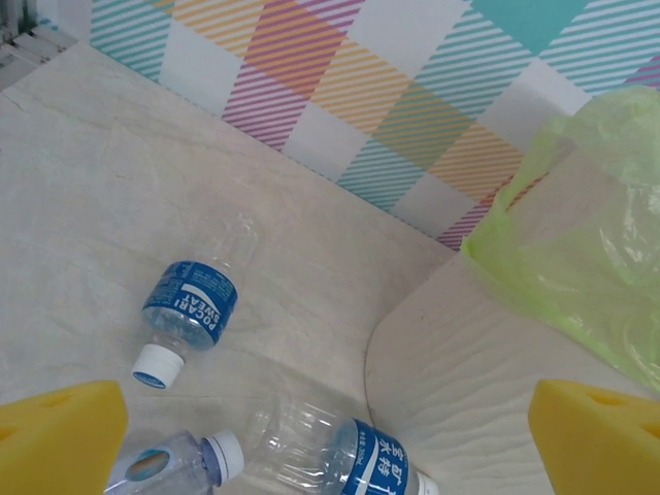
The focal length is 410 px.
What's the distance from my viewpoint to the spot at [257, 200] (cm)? About 46.5 centimetres.
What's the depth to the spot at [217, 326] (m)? Depth: 0.307 metres.
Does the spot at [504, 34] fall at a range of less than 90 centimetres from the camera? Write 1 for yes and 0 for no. 1
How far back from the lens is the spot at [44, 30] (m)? 0.473 metres or so.
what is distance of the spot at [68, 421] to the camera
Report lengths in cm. 7.4 centimetres from the camera.
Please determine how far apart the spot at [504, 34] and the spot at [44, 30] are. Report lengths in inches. That's roughly 20.3 inches.
